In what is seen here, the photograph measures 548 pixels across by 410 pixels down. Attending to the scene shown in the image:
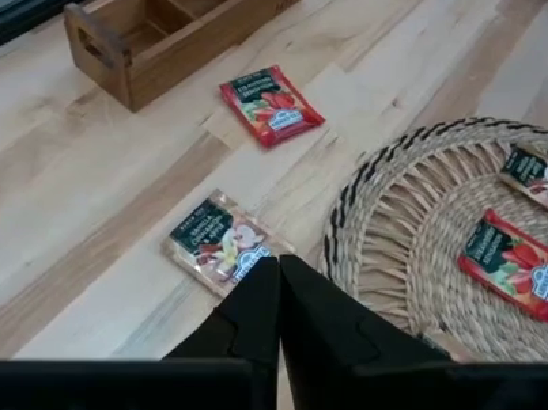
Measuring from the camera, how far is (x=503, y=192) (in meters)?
0.37

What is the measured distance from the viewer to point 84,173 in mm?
312

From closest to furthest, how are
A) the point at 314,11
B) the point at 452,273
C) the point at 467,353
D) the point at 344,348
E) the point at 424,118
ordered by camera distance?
the point at 344,348, the point at 467,353, the point at 452,273, the point at 424,118, the point at 314,11

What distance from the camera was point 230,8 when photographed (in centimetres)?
36.5

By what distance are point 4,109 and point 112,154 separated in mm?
95

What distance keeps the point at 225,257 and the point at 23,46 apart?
0.853 ft

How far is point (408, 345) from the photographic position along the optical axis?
6.5 cm

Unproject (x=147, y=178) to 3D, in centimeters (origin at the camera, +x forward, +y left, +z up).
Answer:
(31.9, 9.4, 2.0)

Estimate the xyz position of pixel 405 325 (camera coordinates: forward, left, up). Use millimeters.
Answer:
(297, -86, -79)

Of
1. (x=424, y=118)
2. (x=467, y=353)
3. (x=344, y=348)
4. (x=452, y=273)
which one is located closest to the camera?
(x=344, y=348)

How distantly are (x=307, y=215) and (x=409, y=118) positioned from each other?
14.4 centimetres

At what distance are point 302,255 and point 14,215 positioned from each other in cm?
19.9

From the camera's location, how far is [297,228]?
32.1 centimetres

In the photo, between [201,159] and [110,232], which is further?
[201,159]

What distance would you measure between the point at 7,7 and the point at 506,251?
45.7 cm

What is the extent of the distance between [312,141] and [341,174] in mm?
37

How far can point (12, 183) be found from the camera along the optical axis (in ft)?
0.97

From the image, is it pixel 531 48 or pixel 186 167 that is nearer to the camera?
pixel 186 167

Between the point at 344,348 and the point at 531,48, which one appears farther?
the point at 531,48

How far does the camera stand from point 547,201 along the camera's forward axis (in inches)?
14.22

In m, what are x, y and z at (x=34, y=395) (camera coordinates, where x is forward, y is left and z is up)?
(0.033, 0.019, -0.015)

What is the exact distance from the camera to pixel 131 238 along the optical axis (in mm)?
294

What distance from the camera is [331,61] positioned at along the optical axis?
0.42m
